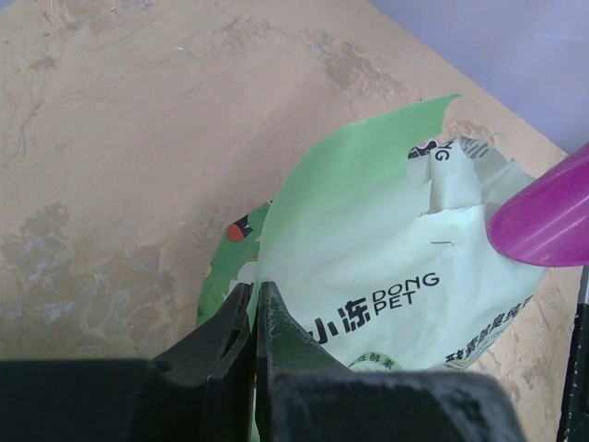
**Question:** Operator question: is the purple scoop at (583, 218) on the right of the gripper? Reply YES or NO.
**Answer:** YES

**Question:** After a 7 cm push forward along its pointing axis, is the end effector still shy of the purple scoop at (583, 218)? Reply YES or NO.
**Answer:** NO

